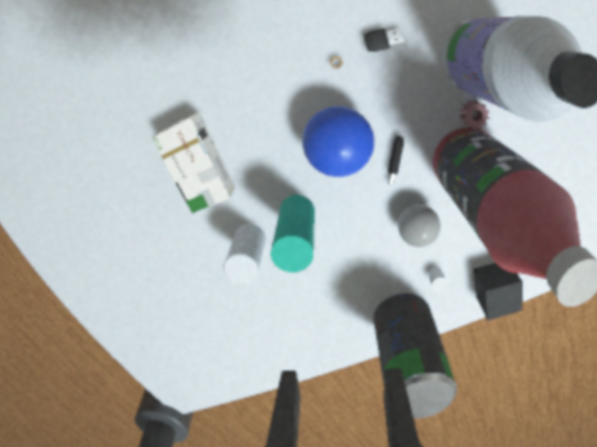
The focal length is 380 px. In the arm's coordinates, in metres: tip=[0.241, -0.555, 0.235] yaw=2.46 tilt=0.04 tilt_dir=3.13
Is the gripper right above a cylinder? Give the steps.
Cylinder: pixel (294, 235)
Spot straight below the gripper: (329, 174)
Offset right in the image ≈ -0.027 m
Offset up in the image ≈ -0.035 m
Image right, in the arm's axes = (cos(yaw), sin(yaw)) = (cos(2.46), sin(2.46)) = (-0.777, 0.630)
Image up, in the arm's axes = (-sin(yaw), cos(yaw)) = (-0.630, -0.777)
Move = offset right · image right + offset up · image up = -0.027 · (-0.777, 0.630) + (-0.035) · (-0.630, -0.777) = (0.043, 0.010) m
Target = tip + move = (0.241, -0.555) + (0.043, 0.010) = (0.284, -0.545) m
Length of the move = √(0.043² + 0.010²) = 0.044 m
Lined up (within 0.02 m)? 0.044 ≥ 0.02, so no
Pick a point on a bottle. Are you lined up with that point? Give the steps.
Bottle: pixel (517, 213)
Spot straight below the gripper: (329, 174)
Offset right in the image ≈ 0.104 m
Offset up in the image ≈ 0.013 m (measured in the arm's xy plane; from this camera angle, the point appears below the landing spot)
Image right, in the arm's axes = (cos(yaw), sin(yaw)) = (cos(2.46), sin(2.46)) = (-0.777, 0.630)
Image up, in the arm's axes = (-sin(yaw), cos(yaw)) = (-0.630, -0.777)
Move = offset right · image right + offset up · image up = 0.104 · (-0.777, 0.630) + 0.013 · (-0.630, -0.777) = (-0.089, 0.055) m
Target = tip + move = (0.241, -0.555) + (-0.089, 0.055) = (0.152, -0.500) m
Length of the move = √((-0.089)² + 0.055²) = 0.105 m
Lined up (within 0.02 m)? 0.105 ≥ 0.02, so no
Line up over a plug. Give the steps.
Plug: pixel (394, 158)
Spot straight below the gripper: (329, 174)
Offset right in the image ≈ 0.056 m
Offset up in the image ≈ 0.001 m
Image right, in the arm's axes = (cos(yaw), sin(yaw)) = (cos(2.46), sin(2.46)) = (-0.777, 0.630)
Image up, in the arm's axes = (-sin(yaw), cos(yaw)) = (-0.630, -0.777)
Move = offset right · image right + offset up · image up = 0.056 · (-0.777, 0.630) + 0.001 · (-0.630, -0.777) = (-0.044, 0.035) m
Target = tip + move = (0.241, -0.555) + (-0.044, 0.035) = (0.197, -0.520) m
Length of the move = √((-0.044)² + 0.035²) = 0.056 m
Lined up before the move (within 0.02 m)? 0.056 ≥ 0.02, so no
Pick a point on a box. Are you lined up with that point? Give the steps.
Box: pixel (195, 163)
Spot straight below the gripper: (329, 174)
Offset right in the image ≈ -0.111 m
Offset up in the image ≈ 0.009 m
Image right, in the arm's axes = (cos(yaw), sin(yaw)) = (cos(2.46), sin(2.46)) = (-0.777, 0.630)
Image up, in the arm's axes = (-sin(yaw), cos(yaw)) = (-0.630, -0.777)
Move = offset right · image right + offset up · image up = -0.111 · (-0.777, 0.630) + 0.009 · (-0.630, -0.777) = (0.081, -0.077) m
Target = tip + move = (0.241, -0.555) + (0.081, -0.077) = (0.322, -0.632) m
Length of the move = √(0.081² + (-0.077)²) = 0.112 m
Lined up (within 0.02 m)? 0.112 ≥ 0.02, so no
